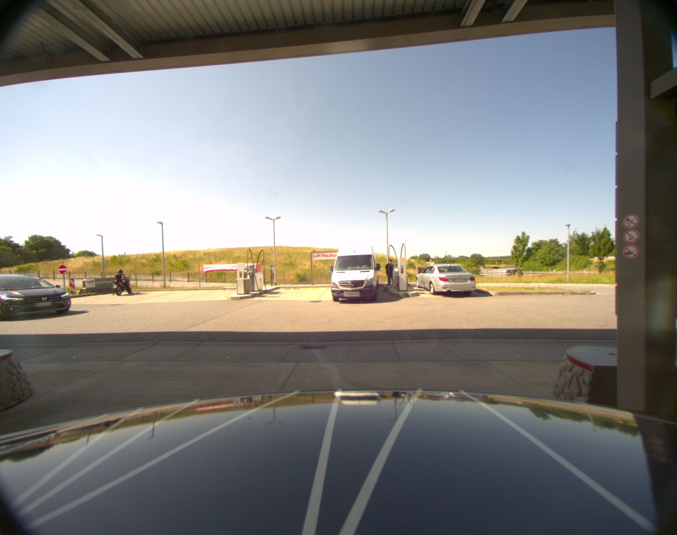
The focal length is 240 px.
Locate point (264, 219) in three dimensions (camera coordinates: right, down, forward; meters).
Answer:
(-5.38, -3.66, 17.05)

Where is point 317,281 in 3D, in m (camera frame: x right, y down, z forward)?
(-3.27, 1.69, 34.59)

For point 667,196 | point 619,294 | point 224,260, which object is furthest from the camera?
point 224,260

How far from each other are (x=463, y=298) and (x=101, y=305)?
1850 cm

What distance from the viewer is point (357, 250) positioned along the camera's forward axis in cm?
1152

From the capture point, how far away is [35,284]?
989 centimetres

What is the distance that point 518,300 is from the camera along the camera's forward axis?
10092mm

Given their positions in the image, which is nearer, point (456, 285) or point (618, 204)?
point (618, 204)

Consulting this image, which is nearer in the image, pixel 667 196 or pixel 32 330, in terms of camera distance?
pixel 667 196

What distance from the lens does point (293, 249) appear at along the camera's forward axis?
60411 mm

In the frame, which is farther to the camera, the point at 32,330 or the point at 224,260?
the point at 224,260

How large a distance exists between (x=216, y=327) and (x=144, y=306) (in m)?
7.75

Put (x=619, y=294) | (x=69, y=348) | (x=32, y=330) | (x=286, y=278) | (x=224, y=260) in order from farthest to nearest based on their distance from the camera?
(x=224, y=260) → (x=286, y=278) → (x=32, y=330) → (x=69, y=348) → (x=619, y=294)

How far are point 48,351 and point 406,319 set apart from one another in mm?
8708

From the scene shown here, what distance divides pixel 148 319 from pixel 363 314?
7.70m

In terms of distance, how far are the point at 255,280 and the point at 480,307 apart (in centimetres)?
1103

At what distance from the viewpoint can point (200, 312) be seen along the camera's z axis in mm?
9300

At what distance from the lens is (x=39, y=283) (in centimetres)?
982

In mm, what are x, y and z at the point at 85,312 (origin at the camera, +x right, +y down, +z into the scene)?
(-11431, 1876, 10691)

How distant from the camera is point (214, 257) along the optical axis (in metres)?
47.3

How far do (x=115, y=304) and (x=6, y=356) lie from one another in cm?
874

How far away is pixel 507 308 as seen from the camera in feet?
28.2

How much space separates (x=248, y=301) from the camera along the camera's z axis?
11.7m
